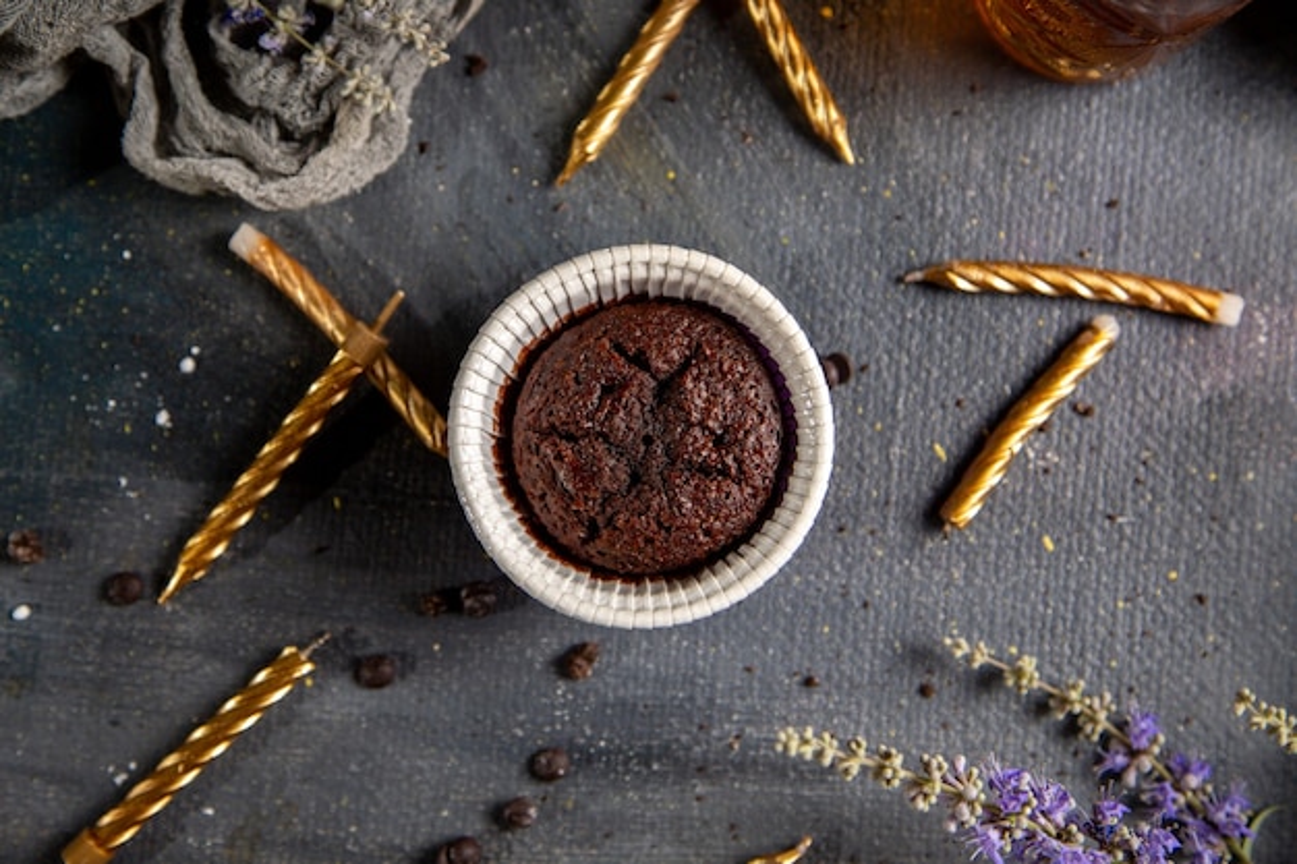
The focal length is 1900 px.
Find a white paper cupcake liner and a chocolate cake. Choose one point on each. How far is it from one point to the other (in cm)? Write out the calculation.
White paper cupcake liner: at (552, 315), depth ~ 35.3 cm
Chocolate cake: at (645, 438), depth ~ 34.5 cm
Offset in the image plane ~ 2.9 cm
Depth offset = 35.3 - 34.5 = 0.8 cm
Total distance = sqrt(offset in the image plane**2 + depth offset**2) = sqrt(2.9**2 + 0.8**2) = 3.0 cm
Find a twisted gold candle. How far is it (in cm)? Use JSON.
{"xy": [1086, 286], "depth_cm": 38.1}
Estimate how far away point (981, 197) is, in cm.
38.5
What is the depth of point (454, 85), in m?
0.382
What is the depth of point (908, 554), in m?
0.385
